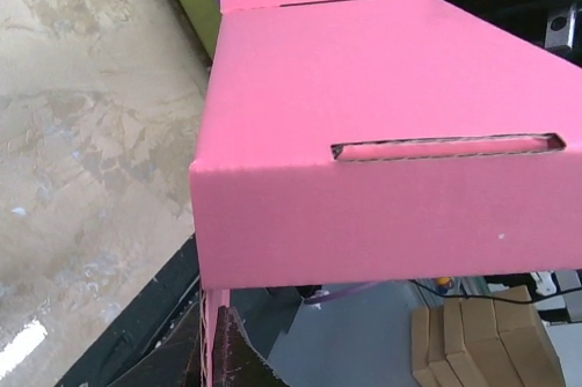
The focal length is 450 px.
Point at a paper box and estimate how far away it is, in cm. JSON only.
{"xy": [488, 351], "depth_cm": 71.9}
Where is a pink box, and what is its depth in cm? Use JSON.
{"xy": [465, 172], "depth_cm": 7.4}
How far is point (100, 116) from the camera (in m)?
0.41
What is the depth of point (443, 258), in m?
0.08
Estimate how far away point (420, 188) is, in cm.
7.6
